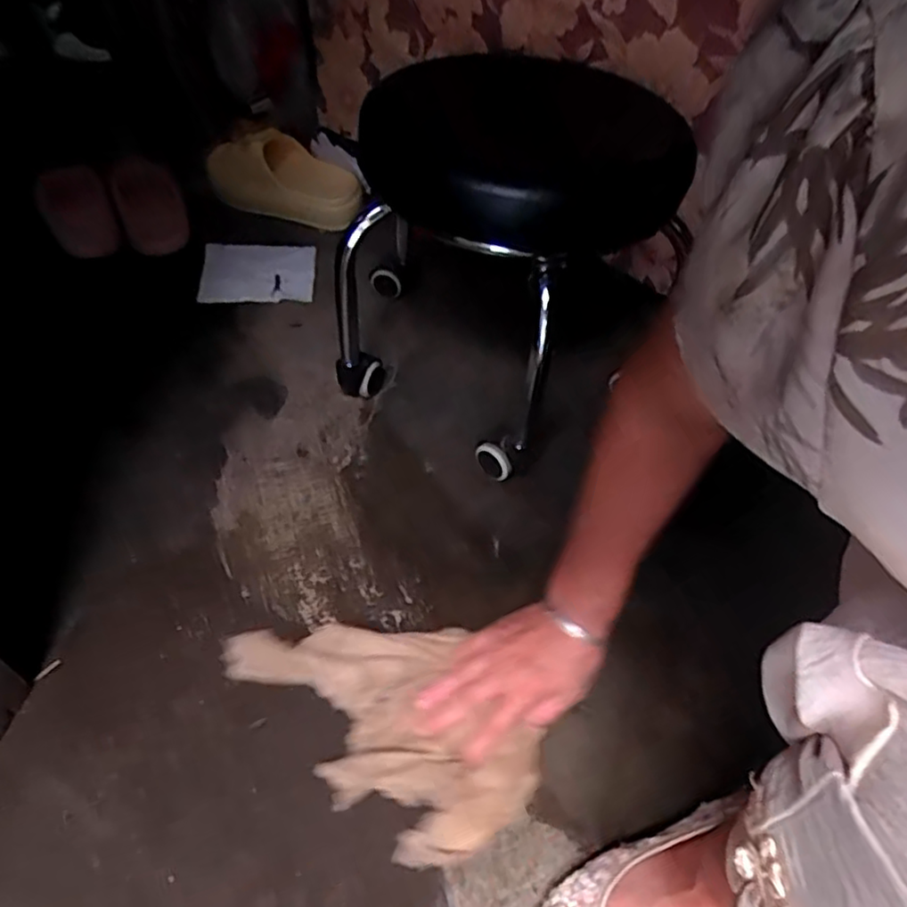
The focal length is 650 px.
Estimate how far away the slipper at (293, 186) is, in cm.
101.8
